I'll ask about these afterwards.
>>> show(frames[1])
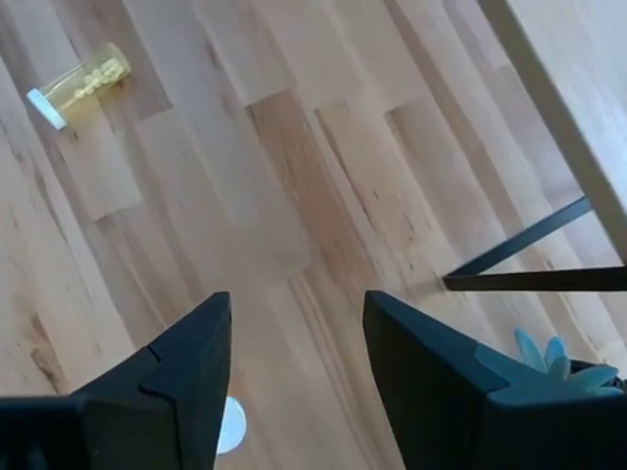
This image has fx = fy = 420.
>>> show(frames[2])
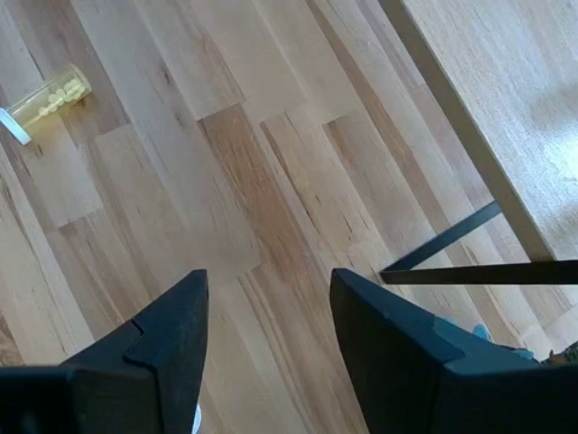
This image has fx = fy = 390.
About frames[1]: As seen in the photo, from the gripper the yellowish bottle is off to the left.
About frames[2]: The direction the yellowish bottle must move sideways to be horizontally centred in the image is right.
